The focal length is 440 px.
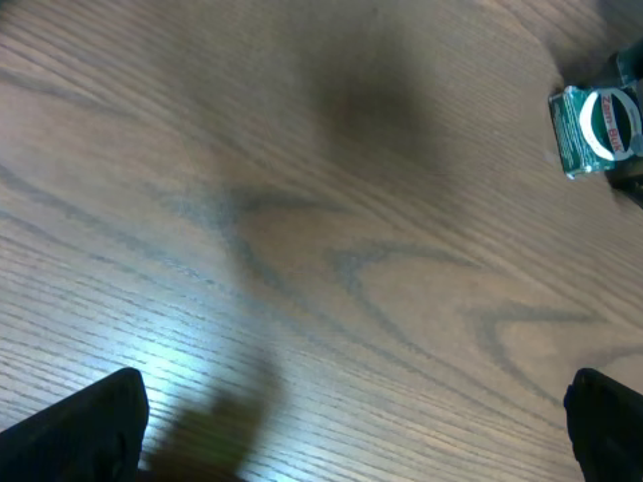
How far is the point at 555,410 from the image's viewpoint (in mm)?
309

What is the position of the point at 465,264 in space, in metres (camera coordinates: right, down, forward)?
(0.102, 0.017, 0.302)

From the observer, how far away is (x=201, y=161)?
0.273m

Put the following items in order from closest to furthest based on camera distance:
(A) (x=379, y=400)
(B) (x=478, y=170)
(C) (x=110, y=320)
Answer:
(C) (x=110, y=320), (A) (x=379, y=400), (B) (x=478, y=170)

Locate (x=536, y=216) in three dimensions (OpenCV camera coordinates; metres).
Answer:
(0.162, -0.019, 0.315)

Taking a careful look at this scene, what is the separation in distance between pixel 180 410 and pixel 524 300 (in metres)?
0.244

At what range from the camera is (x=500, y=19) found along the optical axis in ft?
1.052

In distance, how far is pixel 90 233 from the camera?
259 mm

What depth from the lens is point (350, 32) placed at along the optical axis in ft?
0.975

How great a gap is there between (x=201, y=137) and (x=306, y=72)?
81 mm

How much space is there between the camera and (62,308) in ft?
0.834

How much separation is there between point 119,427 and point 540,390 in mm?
305

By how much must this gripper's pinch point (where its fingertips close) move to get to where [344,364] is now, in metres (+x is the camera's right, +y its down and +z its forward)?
(0.010, 0.046, 0.187)

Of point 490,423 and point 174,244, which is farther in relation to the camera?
point 490,423

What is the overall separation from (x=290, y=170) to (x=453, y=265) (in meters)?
0.130

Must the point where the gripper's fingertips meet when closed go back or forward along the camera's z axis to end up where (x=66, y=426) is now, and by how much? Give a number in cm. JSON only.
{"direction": "back", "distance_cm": 1.9}

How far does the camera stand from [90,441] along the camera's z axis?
8.2 cm

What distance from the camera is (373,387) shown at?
28.4cm

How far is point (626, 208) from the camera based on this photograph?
0.332m

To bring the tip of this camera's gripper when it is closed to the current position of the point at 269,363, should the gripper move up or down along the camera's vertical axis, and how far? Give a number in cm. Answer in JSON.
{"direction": "down", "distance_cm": 4.2}

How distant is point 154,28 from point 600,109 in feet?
1.007

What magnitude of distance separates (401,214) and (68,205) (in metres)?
0.202

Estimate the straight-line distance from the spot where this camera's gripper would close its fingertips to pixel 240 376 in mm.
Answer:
189

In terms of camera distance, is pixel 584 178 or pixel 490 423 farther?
pixel 584 178

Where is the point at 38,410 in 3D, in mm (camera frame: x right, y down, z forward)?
(-156, 93, 249)

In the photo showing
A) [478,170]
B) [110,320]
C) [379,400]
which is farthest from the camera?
[478,170]

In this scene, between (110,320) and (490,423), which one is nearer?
(110,320)
